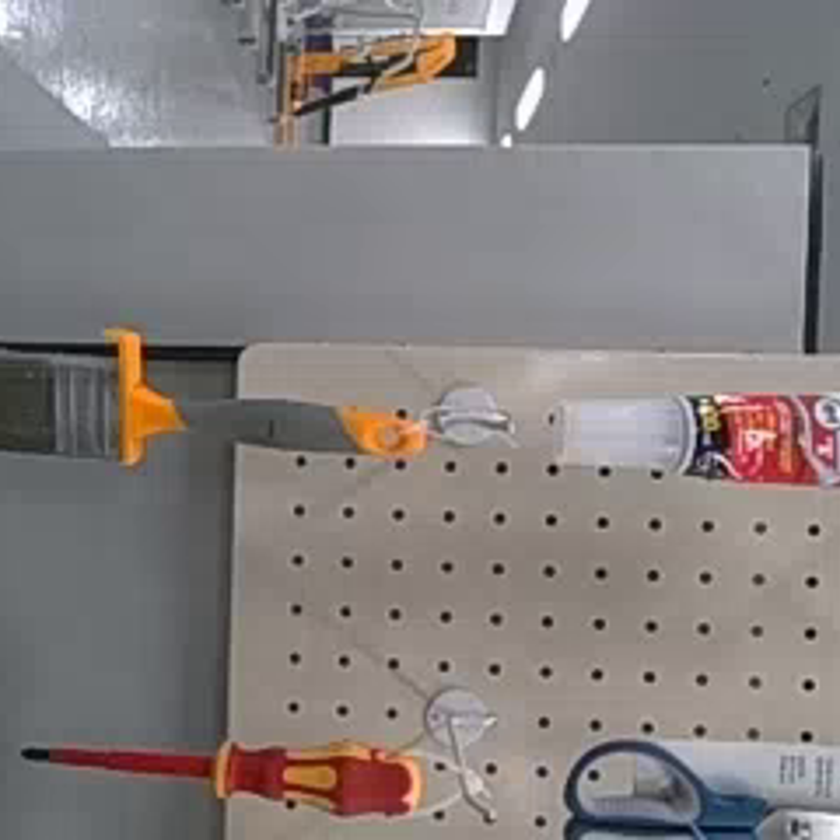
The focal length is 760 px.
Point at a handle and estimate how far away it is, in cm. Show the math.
Pixel: (348, 778)
Endpoints: (215, 778), (418, 778)
Apparent size = 418 - 215 = 203 px
Physical size ≈ 9.8 cm
Distance from the camera = focal length × physical size / apparent size = 760 × 9.8 / 203 = 36.7 cm
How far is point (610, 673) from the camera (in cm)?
43.0
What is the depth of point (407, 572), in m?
0.440
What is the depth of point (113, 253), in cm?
48.4
